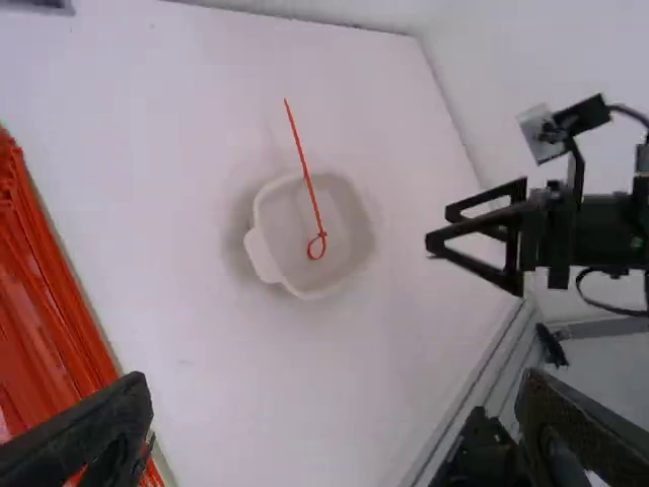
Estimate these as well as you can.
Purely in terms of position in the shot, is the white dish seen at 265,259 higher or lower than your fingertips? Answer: Higher.
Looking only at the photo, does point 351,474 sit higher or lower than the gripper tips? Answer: Lower.
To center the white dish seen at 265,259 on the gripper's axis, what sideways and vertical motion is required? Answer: 0.071 m left, then 0.119 m down.
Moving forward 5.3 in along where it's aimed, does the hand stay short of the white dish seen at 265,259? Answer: Yes.
